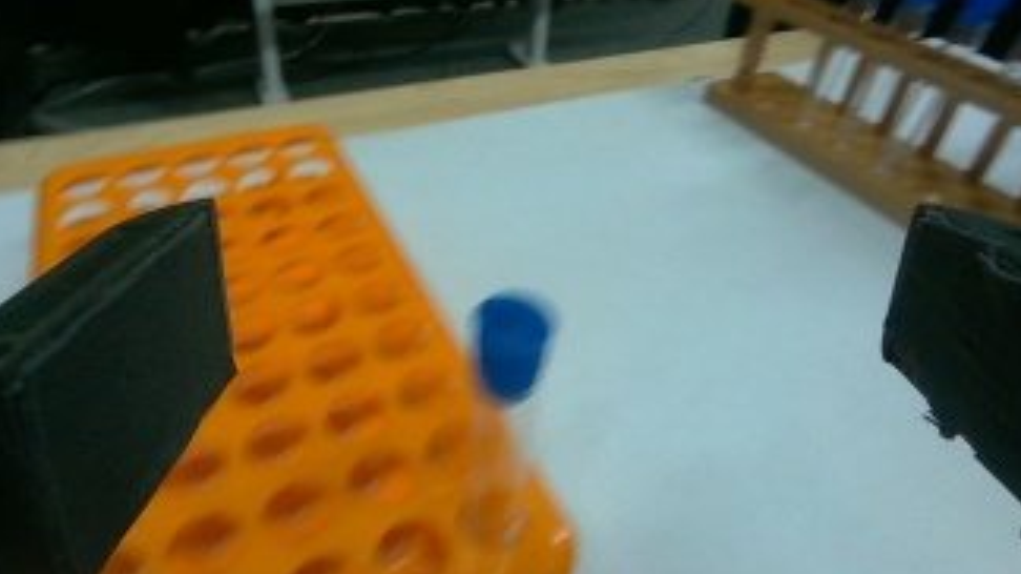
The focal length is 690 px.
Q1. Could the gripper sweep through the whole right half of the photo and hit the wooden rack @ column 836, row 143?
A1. Yes

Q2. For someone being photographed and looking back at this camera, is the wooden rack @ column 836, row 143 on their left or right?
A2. Left

